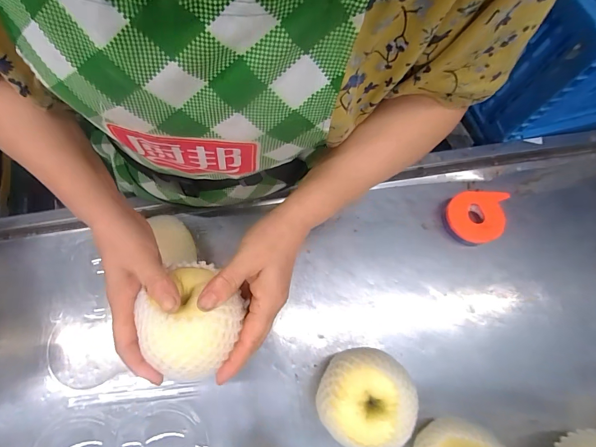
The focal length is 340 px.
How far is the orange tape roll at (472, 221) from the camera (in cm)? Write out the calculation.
Endpoints: (443, 217), (506, 217)
Physical size ≈ 8.8 cm
Size in the image = 506 − 443 = 63 px
Distance from the camera = focal length × physical size / size in the image = 340 × 8.8 / 63 = 47.5 cm
